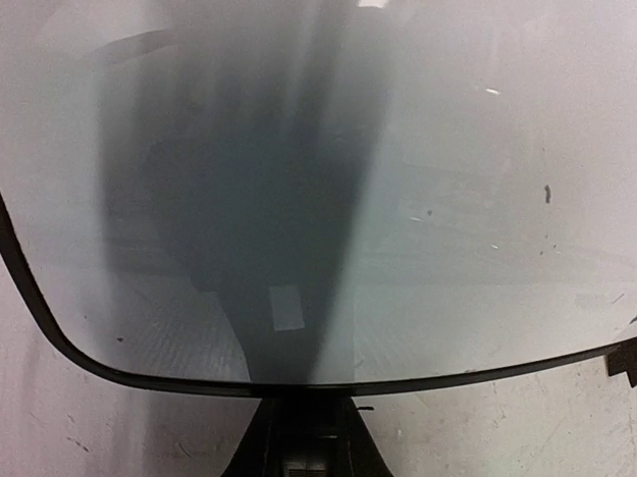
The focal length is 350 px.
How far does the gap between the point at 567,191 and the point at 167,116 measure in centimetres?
7.3

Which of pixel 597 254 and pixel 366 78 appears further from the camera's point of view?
pixel 597 254

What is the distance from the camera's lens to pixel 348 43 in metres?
0.041

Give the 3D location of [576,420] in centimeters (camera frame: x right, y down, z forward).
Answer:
(11.6, 8.2, 11.1)

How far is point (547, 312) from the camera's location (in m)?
0.077

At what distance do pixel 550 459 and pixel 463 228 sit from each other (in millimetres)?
127

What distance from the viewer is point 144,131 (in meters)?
0.045

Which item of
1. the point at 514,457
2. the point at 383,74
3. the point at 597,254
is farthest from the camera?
the point at 514,457

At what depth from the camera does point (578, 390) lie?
0.384 ft

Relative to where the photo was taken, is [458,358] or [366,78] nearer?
[366,78]

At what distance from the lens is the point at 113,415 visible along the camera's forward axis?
3.39 inches

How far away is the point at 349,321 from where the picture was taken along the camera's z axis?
0.225 feet

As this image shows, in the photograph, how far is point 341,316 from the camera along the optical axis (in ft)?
0.223

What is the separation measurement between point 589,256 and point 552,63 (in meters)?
0.050

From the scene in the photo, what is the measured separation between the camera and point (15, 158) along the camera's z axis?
43 mm

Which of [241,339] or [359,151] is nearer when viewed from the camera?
[359,151]

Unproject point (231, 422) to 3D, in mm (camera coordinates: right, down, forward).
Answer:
(-26, 56, 93)

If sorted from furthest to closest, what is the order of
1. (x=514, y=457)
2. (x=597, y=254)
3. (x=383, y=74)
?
1. (x=514, y=457)
2. (x=597, y=254)
3. (x=383, y=74)

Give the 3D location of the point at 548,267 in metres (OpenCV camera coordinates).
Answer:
(0.053, 0.007, 0.067)

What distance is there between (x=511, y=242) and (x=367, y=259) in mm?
30

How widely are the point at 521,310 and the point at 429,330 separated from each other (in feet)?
0.082

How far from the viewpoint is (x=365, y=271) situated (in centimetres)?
6.2
